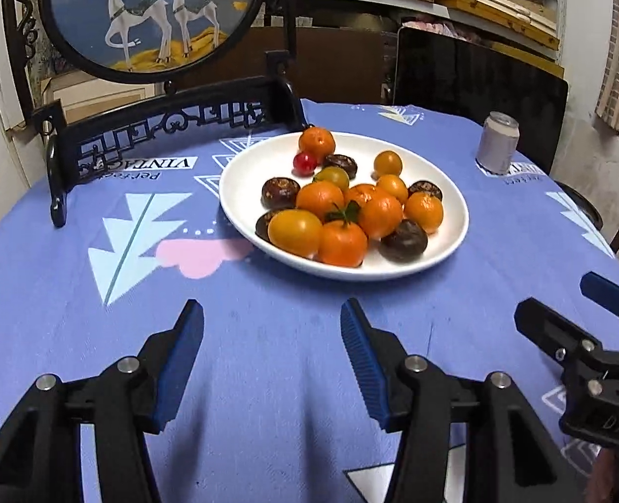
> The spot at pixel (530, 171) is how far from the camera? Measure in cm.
43.1 centimeters
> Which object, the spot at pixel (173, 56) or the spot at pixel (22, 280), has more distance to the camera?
the spot at pixel (173, 56)
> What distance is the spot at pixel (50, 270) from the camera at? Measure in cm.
22.1 centimeters
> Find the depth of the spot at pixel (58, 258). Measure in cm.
23.4 centimeters
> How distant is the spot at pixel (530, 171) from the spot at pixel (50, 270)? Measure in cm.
71.6 centimeters
